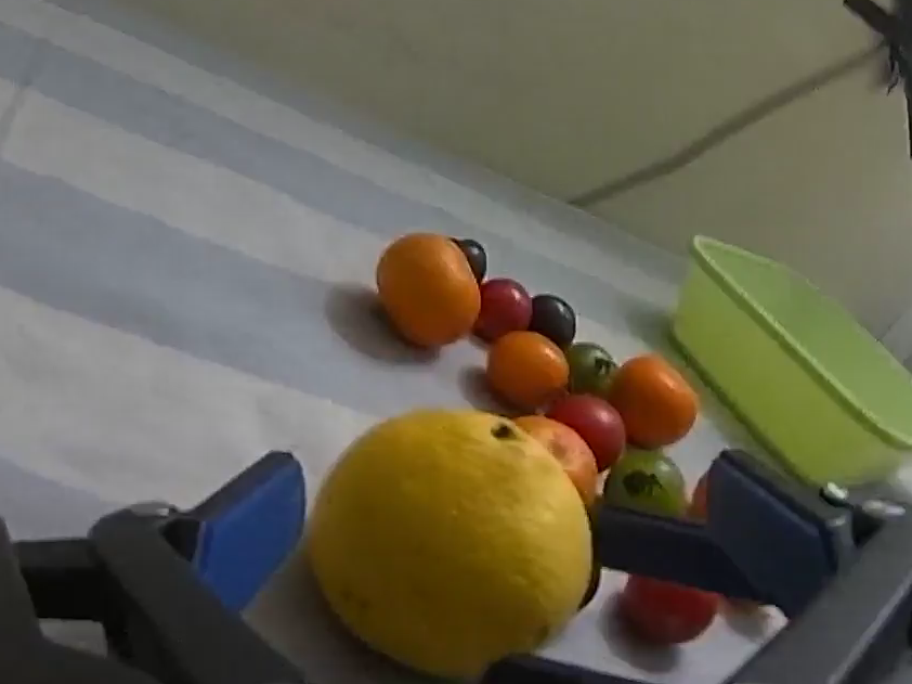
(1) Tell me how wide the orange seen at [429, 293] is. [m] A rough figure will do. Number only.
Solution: 0.03
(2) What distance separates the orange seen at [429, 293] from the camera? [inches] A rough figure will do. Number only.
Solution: 11
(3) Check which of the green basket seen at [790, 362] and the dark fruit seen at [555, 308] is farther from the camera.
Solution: green basket
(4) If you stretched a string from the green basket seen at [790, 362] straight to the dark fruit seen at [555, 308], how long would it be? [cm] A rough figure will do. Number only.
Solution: 15
